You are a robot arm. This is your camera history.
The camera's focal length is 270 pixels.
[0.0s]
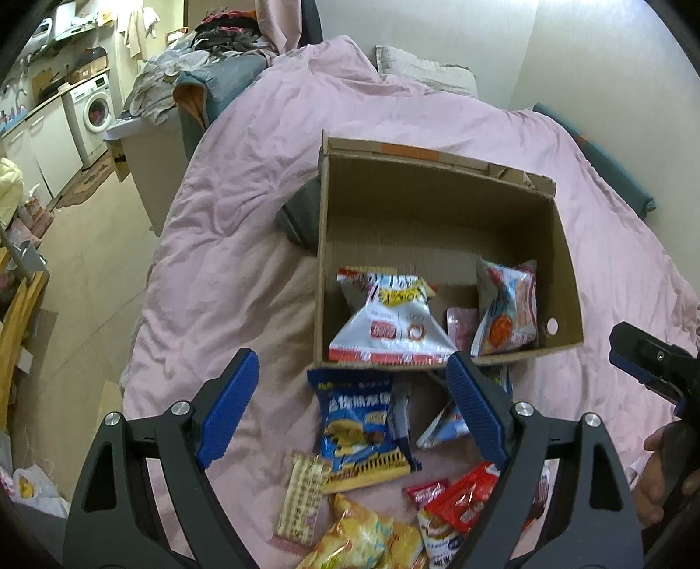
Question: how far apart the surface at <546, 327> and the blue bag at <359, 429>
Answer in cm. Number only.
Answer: 25.9

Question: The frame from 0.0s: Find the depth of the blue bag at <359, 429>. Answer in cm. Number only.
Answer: 19.2

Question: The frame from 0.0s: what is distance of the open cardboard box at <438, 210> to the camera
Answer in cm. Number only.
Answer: 30.8

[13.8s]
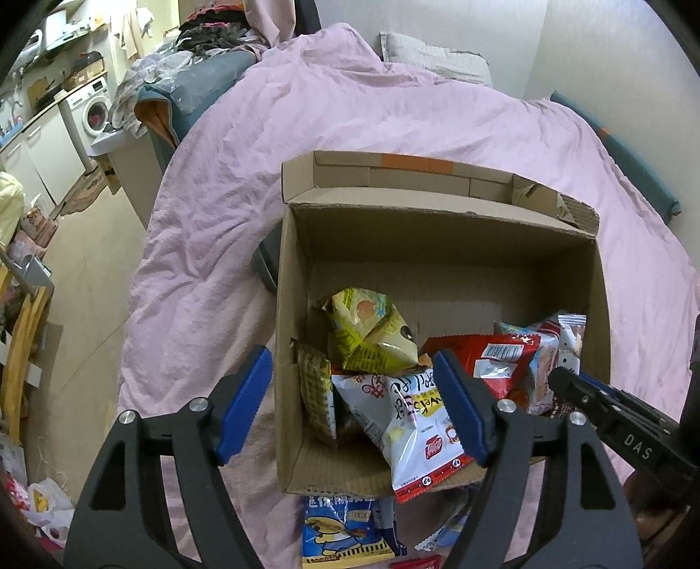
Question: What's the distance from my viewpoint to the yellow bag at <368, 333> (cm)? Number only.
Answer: 18.5

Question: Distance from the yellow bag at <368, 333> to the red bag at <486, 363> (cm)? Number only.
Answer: 9.3

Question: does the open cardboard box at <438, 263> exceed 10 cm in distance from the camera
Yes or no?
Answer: Yes.

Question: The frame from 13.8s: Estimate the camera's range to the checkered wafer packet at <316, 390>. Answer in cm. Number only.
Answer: 18.6

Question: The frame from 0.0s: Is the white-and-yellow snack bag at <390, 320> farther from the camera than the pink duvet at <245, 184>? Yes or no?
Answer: No.

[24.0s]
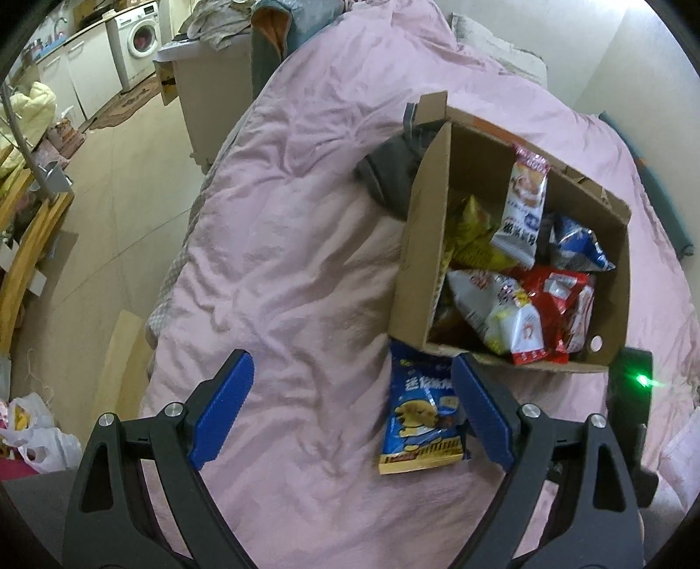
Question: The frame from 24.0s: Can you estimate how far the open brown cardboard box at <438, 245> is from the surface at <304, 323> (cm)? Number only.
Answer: 12.8

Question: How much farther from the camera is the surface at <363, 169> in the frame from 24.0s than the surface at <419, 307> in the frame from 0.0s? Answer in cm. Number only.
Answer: 9.8

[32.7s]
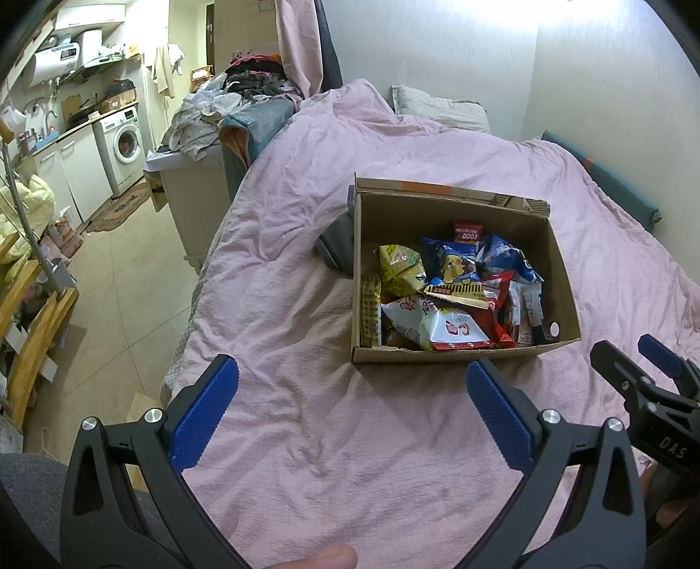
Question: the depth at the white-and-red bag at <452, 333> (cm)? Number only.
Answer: 24.9

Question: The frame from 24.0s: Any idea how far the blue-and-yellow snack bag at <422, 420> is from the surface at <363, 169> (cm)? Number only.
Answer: 27.7

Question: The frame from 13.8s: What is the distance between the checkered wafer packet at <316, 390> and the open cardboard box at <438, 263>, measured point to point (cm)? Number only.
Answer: 16.9

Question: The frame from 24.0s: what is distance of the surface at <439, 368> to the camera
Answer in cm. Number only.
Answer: 20.6

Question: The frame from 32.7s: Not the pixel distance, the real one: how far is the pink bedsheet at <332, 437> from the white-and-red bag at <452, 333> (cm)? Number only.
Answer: 15.9

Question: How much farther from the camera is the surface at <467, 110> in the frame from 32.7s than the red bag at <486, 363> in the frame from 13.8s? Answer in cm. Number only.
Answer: 113.3

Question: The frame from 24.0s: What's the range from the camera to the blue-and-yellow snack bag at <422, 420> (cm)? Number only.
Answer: 19.3

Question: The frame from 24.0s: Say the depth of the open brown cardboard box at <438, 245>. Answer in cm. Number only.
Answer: 17.1

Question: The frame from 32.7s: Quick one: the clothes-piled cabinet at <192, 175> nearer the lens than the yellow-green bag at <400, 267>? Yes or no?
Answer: No.

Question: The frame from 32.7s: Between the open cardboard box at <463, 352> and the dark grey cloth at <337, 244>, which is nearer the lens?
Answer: open cardboard box

